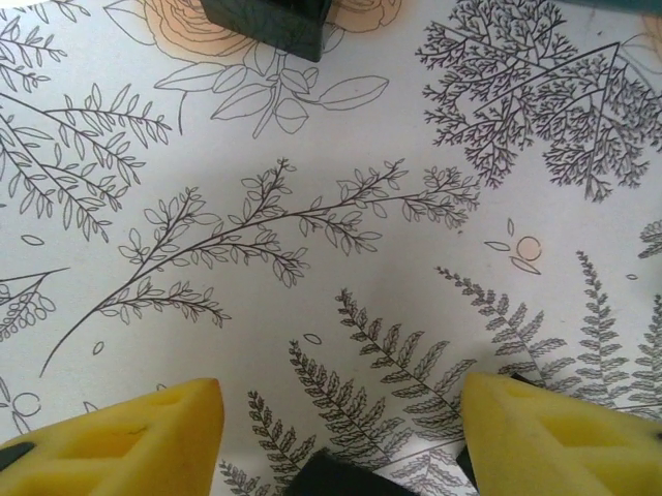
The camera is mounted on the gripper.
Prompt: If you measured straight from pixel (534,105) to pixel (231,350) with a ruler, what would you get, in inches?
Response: 4.4 inches

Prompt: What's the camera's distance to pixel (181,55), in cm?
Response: 11.0 centimeters

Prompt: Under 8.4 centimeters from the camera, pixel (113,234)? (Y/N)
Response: N

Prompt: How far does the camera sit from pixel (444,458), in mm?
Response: 116 millimeters

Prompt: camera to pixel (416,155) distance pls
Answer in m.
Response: 0.115 meters

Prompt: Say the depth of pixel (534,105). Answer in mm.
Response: 118 millimeters

